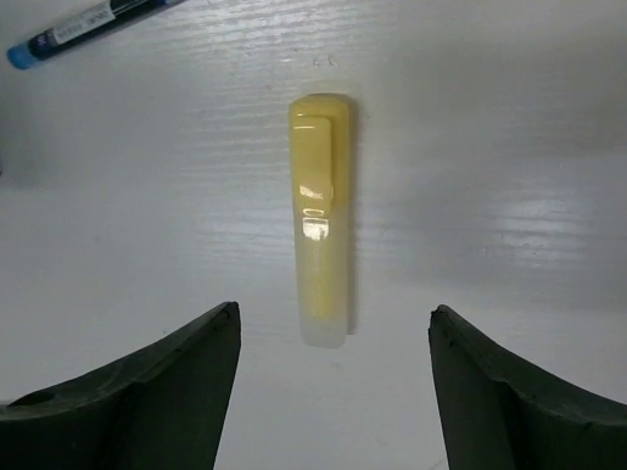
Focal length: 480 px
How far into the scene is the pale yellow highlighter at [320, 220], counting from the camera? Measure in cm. 20.0 cm
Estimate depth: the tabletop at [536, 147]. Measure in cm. 17.6 cm
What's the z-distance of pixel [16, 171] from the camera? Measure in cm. 24.7 cm
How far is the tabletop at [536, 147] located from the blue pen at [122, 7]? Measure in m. 0.164 m
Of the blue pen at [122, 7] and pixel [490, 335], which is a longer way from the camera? pixel [490, 335]
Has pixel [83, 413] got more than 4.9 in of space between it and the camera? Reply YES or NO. NO
